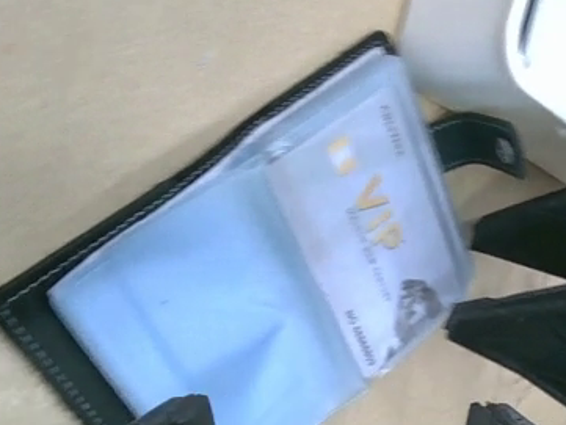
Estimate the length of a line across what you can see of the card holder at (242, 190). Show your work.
Actual span ≈ 9.5 cm
Edges: (205, 154), (364, 386)
Span in pixels = √((364 − 205)² + (386 − 154)²) = 281 px
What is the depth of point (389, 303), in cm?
23.8
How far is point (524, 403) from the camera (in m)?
0.358
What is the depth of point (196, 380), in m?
0.201
